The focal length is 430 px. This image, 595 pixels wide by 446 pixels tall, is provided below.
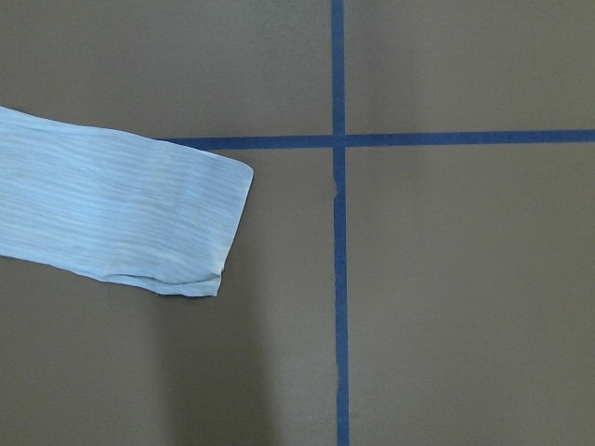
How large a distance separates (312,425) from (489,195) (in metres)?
0.238

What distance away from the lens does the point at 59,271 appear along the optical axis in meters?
0.356

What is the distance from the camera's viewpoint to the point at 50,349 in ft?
1.170

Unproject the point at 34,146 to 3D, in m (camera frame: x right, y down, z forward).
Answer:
(-0.217, -0.062, 0.353)

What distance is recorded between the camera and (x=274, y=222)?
0.353 m

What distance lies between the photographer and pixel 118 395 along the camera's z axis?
1.168 feet

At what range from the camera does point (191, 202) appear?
0.352 meters

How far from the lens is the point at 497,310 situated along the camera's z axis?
352 millimetres

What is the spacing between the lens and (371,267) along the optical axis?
13.88 inches

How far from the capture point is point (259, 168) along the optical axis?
13.88 inches

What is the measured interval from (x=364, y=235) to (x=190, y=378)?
18.7cm

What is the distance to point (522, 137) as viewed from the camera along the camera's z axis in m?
0.349

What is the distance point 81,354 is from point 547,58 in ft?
1.486

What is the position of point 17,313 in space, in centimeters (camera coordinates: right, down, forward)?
(-23.4, 7.7, 35.7)

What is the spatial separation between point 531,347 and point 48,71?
1.500 feet

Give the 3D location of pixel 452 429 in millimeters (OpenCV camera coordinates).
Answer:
(126, 172, 354)

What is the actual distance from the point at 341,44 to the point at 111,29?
0.189 metres

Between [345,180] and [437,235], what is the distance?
88mm
